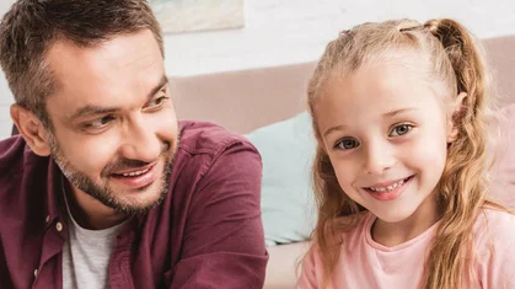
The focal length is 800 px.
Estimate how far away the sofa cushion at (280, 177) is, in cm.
233.4
